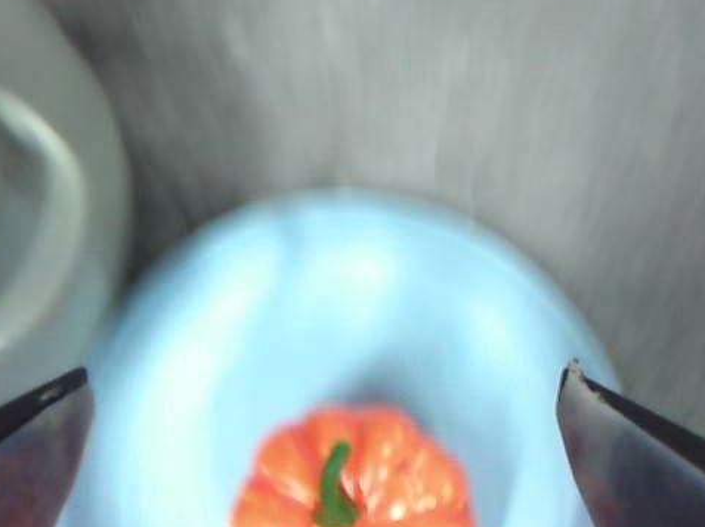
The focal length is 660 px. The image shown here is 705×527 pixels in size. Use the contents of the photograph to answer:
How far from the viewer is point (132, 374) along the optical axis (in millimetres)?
260

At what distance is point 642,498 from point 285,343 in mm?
179

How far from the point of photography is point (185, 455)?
0.260 metres

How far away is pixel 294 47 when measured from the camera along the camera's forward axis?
31.7 centimetres

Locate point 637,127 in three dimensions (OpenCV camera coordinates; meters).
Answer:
(0.123, -0.059, 0.292)

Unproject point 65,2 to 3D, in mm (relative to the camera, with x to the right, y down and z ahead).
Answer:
(-145, -133, 333)

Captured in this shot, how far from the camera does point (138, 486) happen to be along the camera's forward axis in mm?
255

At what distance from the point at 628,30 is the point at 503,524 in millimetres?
221

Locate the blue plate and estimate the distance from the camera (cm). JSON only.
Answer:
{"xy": [288, 304], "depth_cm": 27.3}

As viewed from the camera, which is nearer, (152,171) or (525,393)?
(525,393)

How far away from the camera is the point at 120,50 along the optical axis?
0.322m

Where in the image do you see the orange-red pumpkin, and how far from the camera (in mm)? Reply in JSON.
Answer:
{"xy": [352, 511], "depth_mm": 196}

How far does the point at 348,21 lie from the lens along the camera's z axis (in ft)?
1.047

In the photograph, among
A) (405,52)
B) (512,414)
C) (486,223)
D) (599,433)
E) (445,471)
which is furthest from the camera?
(405,52)

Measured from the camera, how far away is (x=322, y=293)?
0.273 m

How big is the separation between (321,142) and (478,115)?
71 mm

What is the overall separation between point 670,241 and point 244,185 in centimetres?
18.0

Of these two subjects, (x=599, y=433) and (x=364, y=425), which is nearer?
(x=599, y=433)

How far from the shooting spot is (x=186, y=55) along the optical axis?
0.319 m
